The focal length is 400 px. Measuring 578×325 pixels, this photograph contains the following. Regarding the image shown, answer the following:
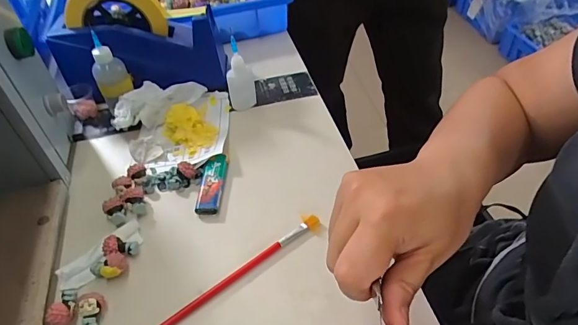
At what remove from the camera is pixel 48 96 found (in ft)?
1.393

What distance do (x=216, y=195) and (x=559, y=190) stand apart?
0.289 m

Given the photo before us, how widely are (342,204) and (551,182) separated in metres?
0.175

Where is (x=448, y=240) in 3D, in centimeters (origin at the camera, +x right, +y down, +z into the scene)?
(8.4, 4.1, 21.2)

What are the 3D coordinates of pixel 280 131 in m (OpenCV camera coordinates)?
(-0.010, -0.037, 0.478)

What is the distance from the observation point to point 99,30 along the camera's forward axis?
1.570 feet

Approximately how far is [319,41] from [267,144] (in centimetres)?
53.3

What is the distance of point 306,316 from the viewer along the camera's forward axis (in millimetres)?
317

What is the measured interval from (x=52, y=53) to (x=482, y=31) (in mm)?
2194

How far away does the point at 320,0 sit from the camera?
848 mm

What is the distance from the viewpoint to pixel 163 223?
0.393 metres

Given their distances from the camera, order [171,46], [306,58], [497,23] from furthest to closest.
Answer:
1. [497,23]
2. [306,58]
3. [171,46]

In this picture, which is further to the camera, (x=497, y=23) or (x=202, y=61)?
(x=497, y=23)

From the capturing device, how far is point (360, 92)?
1464 millimetres

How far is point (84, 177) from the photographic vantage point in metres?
0.446

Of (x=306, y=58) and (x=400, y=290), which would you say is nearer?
(x=400, y=290)

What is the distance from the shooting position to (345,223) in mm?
215

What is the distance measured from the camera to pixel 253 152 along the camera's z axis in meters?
0.454

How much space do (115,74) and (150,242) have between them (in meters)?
0.228

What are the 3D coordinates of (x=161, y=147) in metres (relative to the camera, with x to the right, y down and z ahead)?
(-0.147, -0.017, 0.463)

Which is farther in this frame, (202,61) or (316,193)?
(202,61)

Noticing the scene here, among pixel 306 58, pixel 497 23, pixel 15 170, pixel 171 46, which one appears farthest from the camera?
pixel 497 23

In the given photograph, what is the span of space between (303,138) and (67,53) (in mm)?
314
